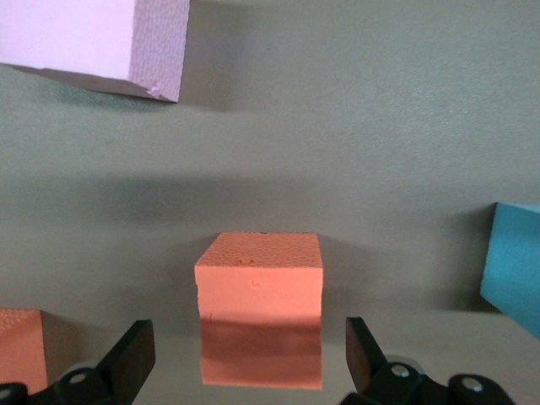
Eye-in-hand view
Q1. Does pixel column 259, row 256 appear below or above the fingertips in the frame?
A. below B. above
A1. B.

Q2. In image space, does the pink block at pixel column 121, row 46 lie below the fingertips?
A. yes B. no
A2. B.

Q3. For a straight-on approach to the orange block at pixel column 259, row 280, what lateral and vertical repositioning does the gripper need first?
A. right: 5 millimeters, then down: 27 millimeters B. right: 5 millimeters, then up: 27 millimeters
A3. B.

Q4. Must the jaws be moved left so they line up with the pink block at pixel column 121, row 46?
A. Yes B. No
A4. A.

